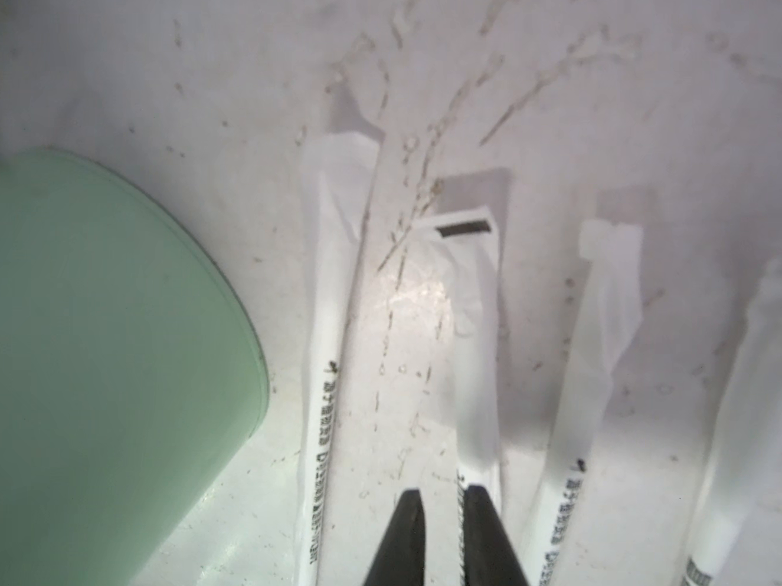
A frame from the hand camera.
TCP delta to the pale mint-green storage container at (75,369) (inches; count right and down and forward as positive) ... -3, -2, 0
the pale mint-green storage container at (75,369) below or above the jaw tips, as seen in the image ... above
